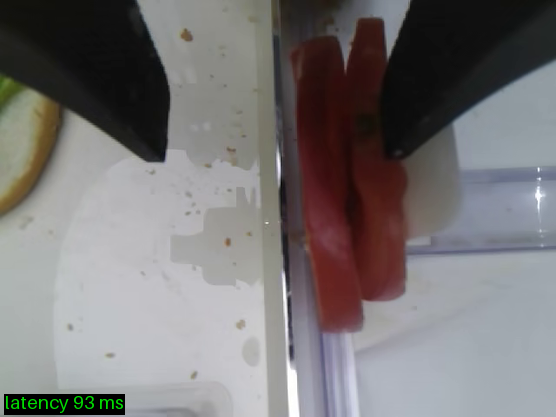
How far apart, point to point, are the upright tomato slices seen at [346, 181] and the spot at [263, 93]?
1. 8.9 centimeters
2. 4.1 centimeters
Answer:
1
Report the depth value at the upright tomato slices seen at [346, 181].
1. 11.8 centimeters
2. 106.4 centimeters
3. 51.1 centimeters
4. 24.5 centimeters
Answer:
1
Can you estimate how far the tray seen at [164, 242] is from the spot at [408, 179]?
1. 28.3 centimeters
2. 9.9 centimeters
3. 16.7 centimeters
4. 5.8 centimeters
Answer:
2
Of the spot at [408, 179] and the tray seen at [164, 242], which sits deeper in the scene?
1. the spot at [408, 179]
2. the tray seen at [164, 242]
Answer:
2
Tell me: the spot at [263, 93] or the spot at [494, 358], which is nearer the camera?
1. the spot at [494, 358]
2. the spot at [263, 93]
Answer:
1
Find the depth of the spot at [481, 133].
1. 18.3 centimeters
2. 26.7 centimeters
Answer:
1
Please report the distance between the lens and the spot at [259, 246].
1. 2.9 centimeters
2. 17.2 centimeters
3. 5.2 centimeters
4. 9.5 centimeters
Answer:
2
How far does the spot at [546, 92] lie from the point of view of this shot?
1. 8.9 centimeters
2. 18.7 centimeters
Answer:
2
